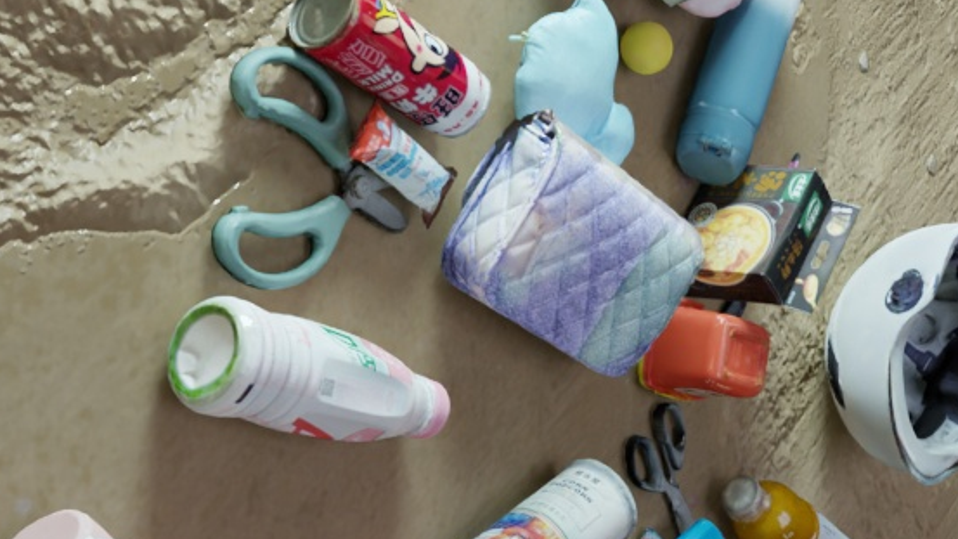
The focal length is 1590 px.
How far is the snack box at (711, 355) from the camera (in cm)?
128.2
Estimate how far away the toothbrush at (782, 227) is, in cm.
139.8
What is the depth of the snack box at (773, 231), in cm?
129.0
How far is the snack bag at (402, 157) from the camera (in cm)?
100.8
